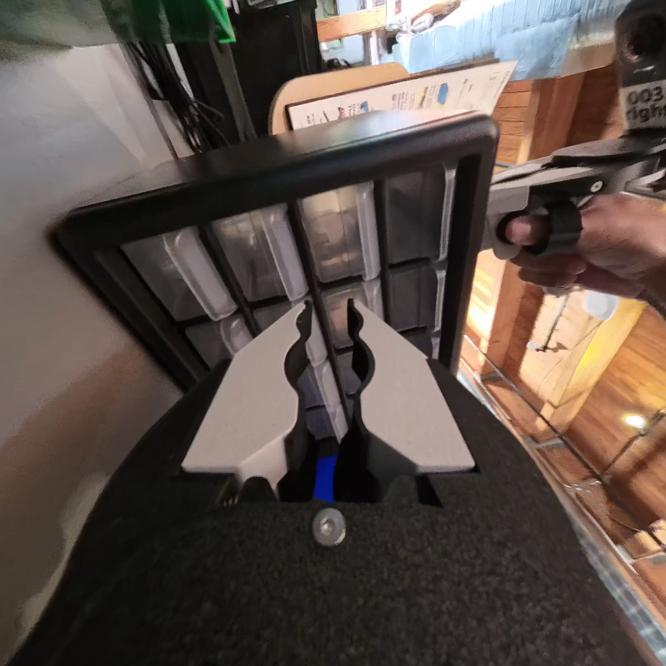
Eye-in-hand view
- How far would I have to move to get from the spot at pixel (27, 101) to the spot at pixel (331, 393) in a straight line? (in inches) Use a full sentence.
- From the spot at pixel (27, 101) to the spot at pixel (331, 393) it is 9.4 in.
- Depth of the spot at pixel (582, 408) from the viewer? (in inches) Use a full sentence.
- In camera coordinates, the spot at pixel (582, 408) has a depth of 130.3 in.
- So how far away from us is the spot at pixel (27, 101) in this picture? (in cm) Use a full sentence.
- The camera is separated from the spot at pixel (27, 101) by 13.5 cm.
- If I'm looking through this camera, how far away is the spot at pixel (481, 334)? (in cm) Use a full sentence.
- The z-distance from the camera to the spot at pixel (481, 334) is 482.8 cm.
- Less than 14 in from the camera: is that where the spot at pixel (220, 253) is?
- yes
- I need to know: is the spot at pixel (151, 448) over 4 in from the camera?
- no
